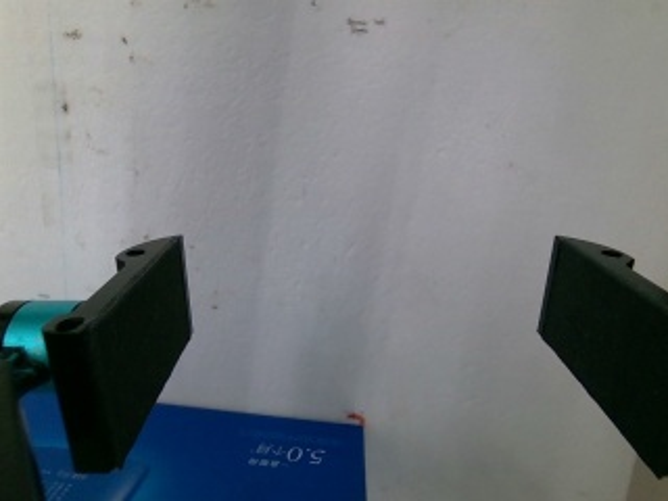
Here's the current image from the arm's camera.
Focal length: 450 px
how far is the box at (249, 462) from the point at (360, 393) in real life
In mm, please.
Approximately 62 millimeters.
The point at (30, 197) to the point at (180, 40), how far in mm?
They're about 103 millimeters apart.
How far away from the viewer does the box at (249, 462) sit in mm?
Depth: 196 millimeters.
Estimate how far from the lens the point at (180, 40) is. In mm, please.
The point at (180, 40) sits about 195 millimeters away.
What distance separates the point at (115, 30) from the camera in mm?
The camera is 195 millimeters from the point at (115, 30).
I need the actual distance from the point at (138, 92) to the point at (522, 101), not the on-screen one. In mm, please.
My estimate is 170 millimeters.
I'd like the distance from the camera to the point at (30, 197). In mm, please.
210 millimeters.
